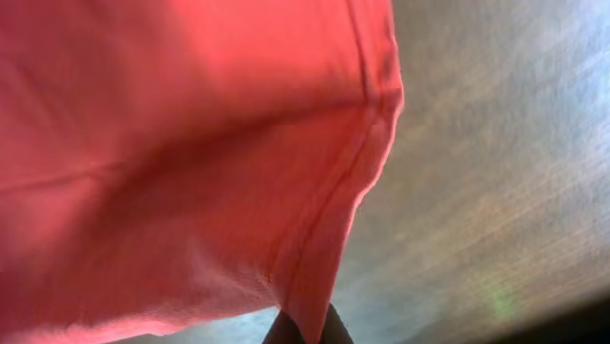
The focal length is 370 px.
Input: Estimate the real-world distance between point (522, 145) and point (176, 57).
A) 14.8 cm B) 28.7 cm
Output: A) 14.8 cm
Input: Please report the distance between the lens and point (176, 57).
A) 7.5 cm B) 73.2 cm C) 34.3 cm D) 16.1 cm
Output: D) 16.1 cm
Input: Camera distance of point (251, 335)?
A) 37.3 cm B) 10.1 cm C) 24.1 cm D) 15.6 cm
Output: C) 24.1 cm
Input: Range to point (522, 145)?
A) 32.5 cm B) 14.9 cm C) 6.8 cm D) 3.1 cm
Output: B) 14.9 cm
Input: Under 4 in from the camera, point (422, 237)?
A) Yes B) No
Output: B) No
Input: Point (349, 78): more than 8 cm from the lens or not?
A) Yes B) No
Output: A) Yes
